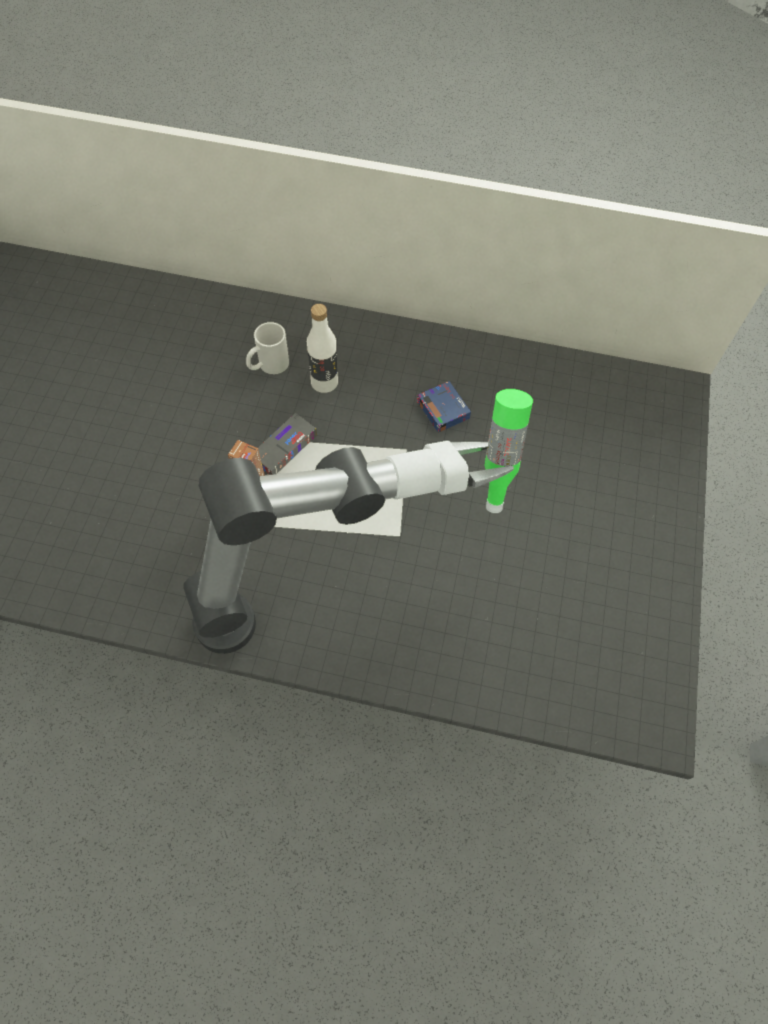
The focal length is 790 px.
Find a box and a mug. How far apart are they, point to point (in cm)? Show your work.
Box: at (285, 444), depth ≈ 164.7 cm
Mug: at (270, 354), depth ≈ 170.7 cm
Gap across the image ≈ 20.3 cm
Depth gap = 170.7 - 164.7 = 6.0 cm
Distance = √(gap across the image² + depth gap²) = √(20.3² + 6.0²) = 21.2 cm
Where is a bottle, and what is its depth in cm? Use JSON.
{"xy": [322, 352], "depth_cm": 162.6}
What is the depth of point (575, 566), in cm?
156.1
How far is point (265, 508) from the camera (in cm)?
109.8
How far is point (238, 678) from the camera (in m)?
2.085
